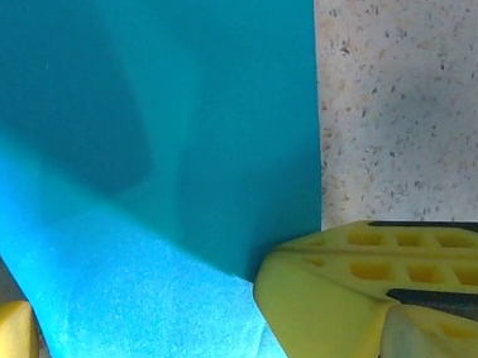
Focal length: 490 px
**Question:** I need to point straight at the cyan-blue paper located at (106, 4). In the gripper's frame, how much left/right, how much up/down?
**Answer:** The gripper should go 0.022 m left and 0.053 m up.

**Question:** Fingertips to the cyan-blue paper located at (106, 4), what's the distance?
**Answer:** 0.070 m away.

